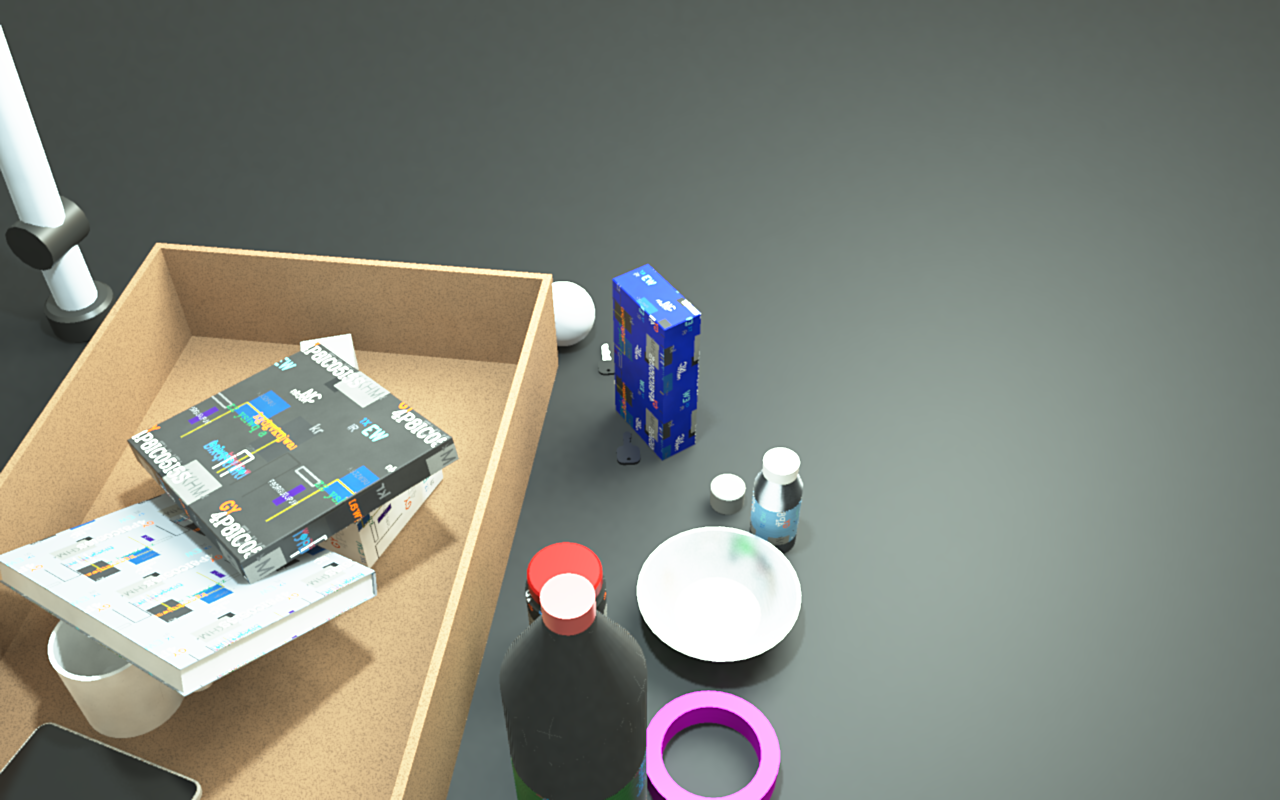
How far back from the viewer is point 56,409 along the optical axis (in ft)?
3.390

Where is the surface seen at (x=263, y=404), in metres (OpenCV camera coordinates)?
(-0.333, 0.004, 1.059)

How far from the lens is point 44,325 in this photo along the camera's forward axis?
1286mm

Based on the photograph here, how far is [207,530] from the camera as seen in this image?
36.88 inches

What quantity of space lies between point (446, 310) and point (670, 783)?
20.93 inches

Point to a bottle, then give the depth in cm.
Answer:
(777, 500), 101.4 cm

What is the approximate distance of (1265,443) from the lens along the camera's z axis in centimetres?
116.0

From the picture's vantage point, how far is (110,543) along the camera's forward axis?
3.153 ft

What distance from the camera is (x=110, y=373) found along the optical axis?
3.658 ft

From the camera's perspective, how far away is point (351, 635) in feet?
3.290

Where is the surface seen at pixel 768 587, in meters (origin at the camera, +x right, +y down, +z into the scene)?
(0.110, 0.161, 1.025)

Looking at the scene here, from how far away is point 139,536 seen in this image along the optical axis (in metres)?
0.973

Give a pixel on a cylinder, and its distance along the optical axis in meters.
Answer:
(727, 494), 1.087 meters

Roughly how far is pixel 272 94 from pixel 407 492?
0.798 meters

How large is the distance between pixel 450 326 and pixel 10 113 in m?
0.440

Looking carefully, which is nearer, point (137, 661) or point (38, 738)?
point (137, 661)

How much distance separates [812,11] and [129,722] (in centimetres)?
135.9

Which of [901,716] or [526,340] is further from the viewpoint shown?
[526,340]

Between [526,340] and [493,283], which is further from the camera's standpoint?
[493,283]
